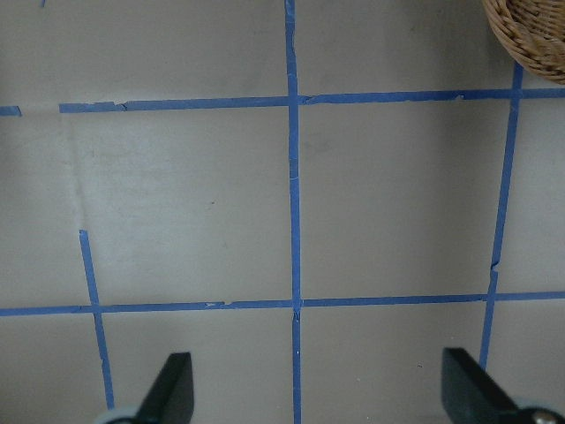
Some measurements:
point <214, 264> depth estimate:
48.5 cm.
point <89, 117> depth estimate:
43.7 cm.
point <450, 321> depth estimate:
50.7 cm.
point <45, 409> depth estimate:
54.3 cm.
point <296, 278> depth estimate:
49.0 cm.
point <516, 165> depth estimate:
45.3 cm.
